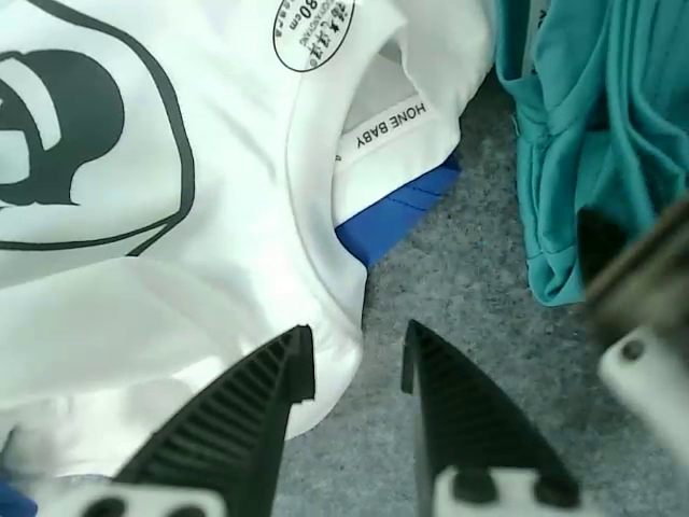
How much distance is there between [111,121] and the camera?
6.32 inches

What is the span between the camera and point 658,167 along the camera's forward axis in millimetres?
152

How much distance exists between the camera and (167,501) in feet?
0.241

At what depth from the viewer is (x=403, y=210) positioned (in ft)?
0.581

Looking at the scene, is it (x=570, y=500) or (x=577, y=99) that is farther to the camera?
(x=577, y=99)

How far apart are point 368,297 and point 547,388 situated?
0.311ft

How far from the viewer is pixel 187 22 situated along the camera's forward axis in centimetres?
14.8

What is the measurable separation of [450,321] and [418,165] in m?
0.074

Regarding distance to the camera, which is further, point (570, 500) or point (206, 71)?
point (206, 71)

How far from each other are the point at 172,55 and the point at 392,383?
0.158 m

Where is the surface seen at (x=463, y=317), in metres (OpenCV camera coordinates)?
(0.052, 0.025, 0.209)

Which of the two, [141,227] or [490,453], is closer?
[490,453]

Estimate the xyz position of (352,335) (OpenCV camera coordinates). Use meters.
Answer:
(0.004, 0.028, 0.176)

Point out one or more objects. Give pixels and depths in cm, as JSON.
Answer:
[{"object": "white shirt", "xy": [160, 217], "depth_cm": 16.4}, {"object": "blue shirt", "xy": [398, 205], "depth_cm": 17.6}]

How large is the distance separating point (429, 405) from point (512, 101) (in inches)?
4.88

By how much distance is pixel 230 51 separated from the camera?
0.500ft

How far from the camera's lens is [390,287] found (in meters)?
0.203

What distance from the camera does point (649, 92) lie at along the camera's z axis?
15.1 centimetres
